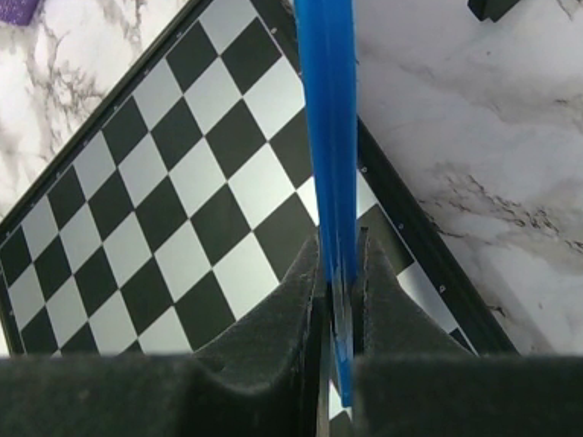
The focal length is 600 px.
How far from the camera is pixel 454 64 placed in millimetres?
295

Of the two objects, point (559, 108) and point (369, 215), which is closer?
point (559, 108)

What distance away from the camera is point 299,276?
11.6cm

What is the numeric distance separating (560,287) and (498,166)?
6.3cm

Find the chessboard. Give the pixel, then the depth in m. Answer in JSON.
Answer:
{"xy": [156, 185], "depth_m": 0.390}

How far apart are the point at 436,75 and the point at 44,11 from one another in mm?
383

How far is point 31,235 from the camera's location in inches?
18.43

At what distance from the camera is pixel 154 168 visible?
393 mm

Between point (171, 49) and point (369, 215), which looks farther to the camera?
point (171, 49)

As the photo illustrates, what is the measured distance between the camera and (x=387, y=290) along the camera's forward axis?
0.106m

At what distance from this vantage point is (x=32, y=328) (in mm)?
455

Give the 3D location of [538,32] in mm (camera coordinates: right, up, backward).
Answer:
(119, 89, -270)

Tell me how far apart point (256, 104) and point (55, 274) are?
0.202 metres

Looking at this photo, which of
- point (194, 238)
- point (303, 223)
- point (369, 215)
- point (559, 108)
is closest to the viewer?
point (559, 108)

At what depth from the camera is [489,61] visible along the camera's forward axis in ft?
0.932

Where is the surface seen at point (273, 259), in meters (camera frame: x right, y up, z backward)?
(-0.009, -0.021, -0.327)

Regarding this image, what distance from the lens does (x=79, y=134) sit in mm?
443

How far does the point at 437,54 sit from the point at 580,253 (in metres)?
0.125
